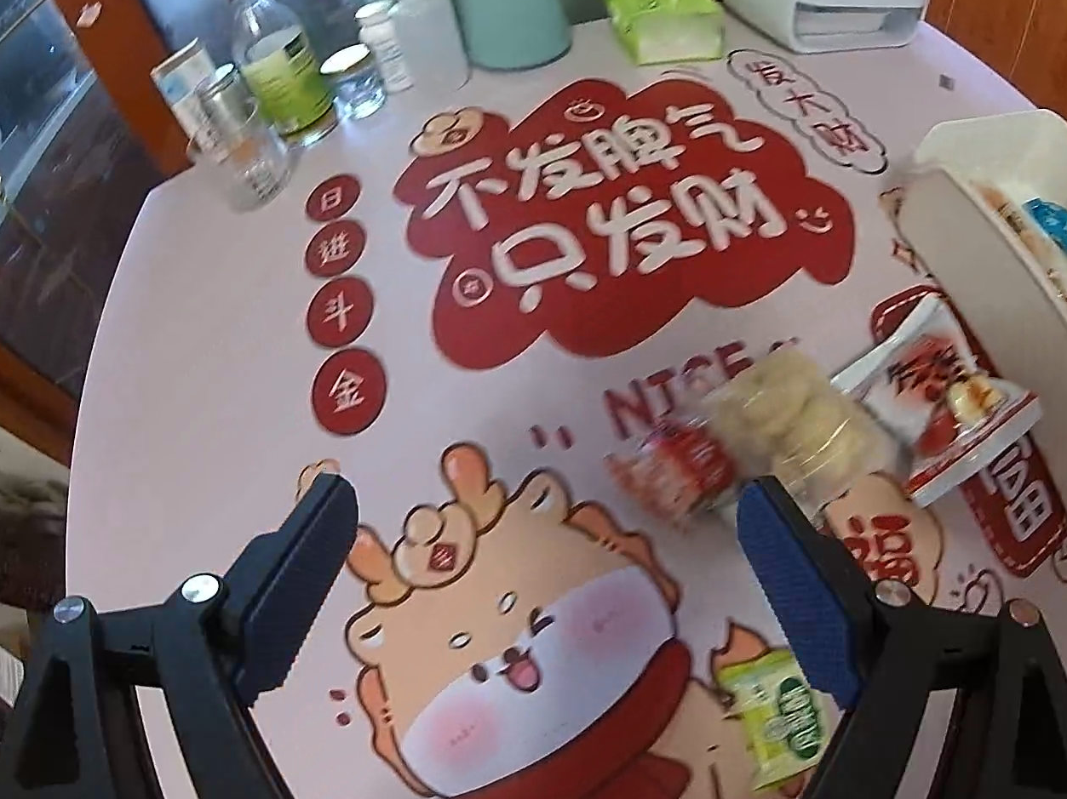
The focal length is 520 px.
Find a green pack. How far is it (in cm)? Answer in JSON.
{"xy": [779, 718], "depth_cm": 17.3}
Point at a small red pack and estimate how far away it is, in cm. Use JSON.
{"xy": [677, 471], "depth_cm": 23.2}
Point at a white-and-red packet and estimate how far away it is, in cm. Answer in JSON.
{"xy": [945, 395], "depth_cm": 20.4}
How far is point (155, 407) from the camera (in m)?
0.336
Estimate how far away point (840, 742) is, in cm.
4.1
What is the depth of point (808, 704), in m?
0.173
